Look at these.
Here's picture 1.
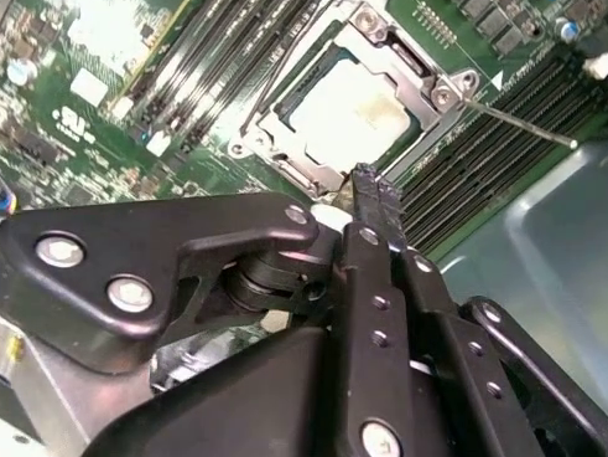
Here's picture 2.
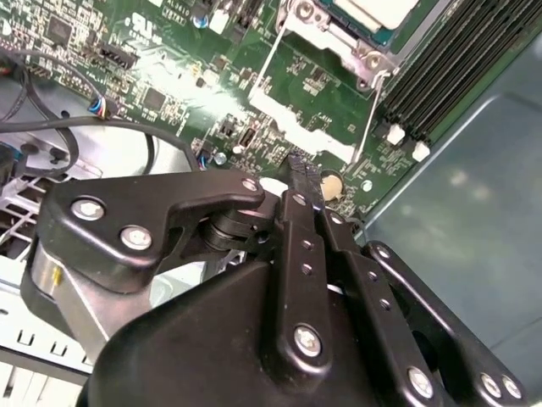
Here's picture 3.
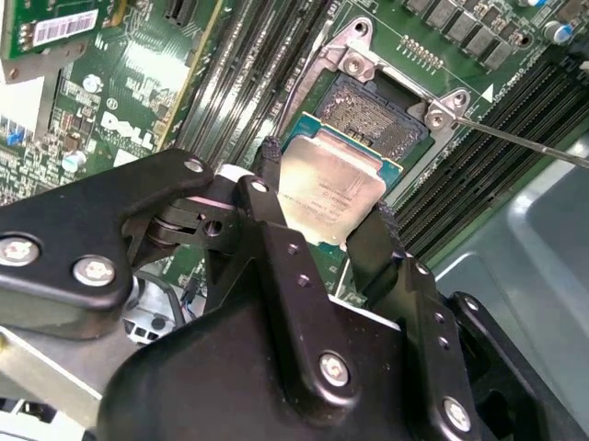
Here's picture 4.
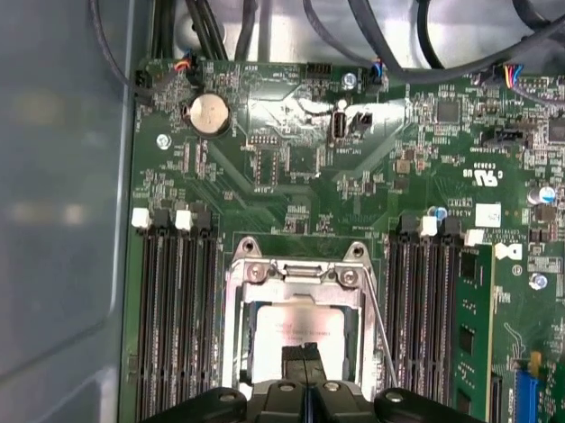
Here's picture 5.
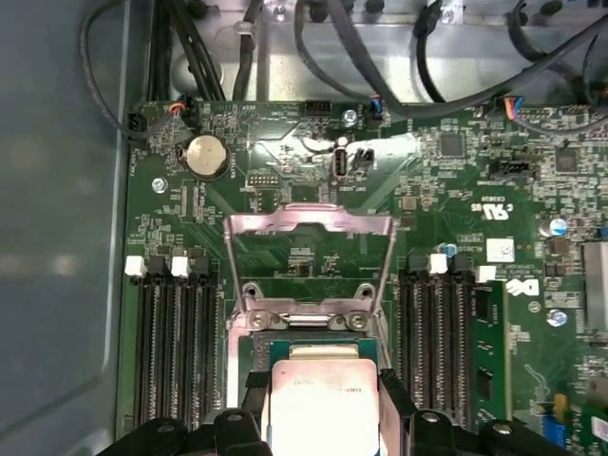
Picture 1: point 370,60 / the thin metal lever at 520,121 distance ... 73 millimeters
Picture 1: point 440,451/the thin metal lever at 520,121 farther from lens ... the thin metal lever at 520,121
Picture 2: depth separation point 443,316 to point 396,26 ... 73 millimeters
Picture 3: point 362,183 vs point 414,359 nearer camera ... point 414,359
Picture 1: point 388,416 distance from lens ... 66 millimeters
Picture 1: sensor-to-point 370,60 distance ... 204 millimeters
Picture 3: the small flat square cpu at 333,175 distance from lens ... 141 millimeters
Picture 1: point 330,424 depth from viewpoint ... 63 millimeters
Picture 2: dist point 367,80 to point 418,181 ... 76 millimeters
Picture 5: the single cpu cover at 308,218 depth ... 131 millimeters
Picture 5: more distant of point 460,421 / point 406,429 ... point 460,421
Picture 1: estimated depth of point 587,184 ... 215 millimeters
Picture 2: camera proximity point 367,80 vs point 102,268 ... point 102,268
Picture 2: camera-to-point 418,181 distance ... 215 millimeters
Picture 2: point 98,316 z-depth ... 64 millimeters
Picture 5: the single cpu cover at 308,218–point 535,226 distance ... 126 millimeters
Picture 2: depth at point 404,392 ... 61 millimeters
